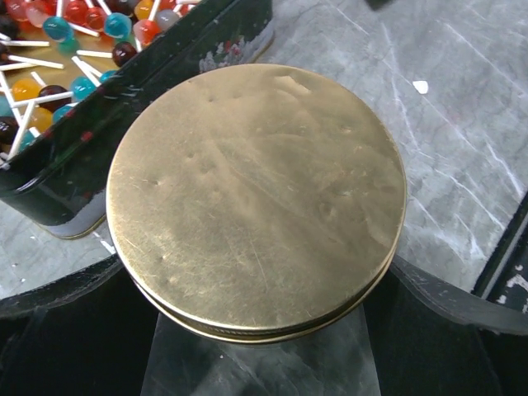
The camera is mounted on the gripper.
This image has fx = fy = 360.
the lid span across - 76 mm
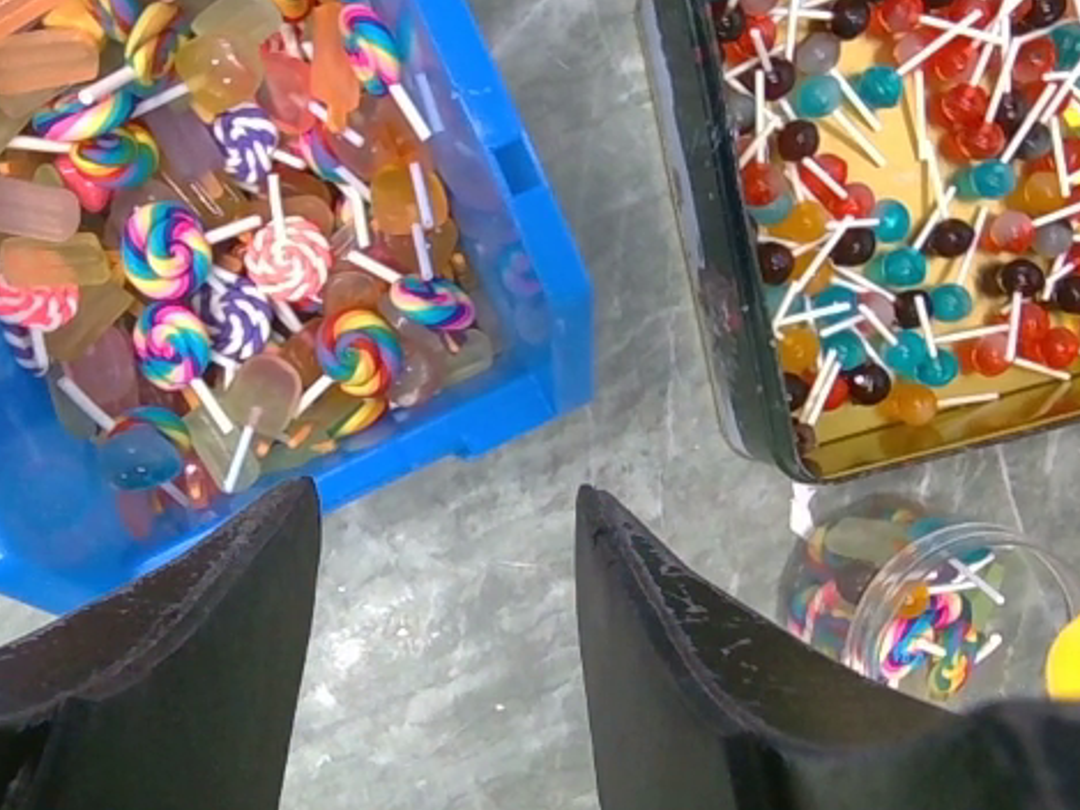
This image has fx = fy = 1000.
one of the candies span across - 24 mm
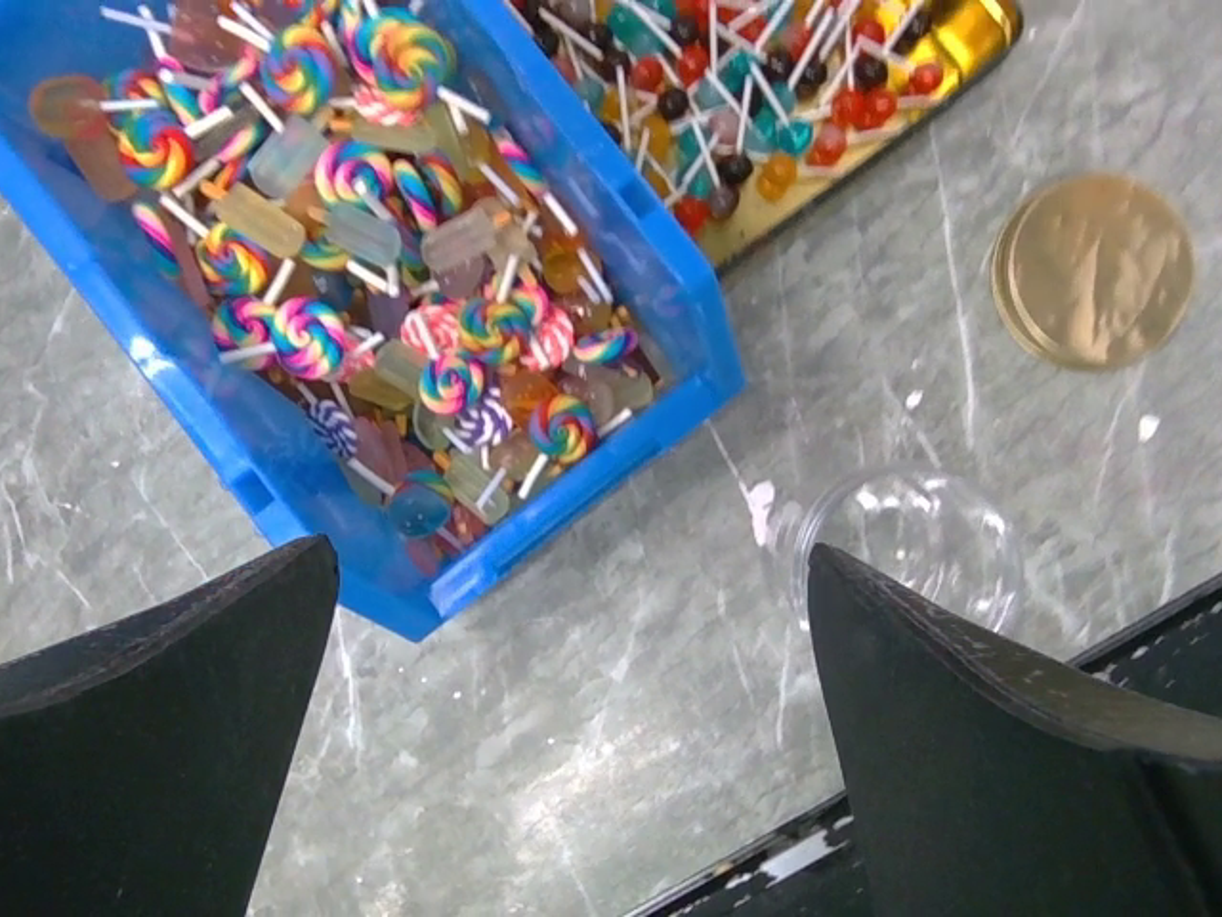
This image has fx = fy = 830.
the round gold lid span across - 87 mm
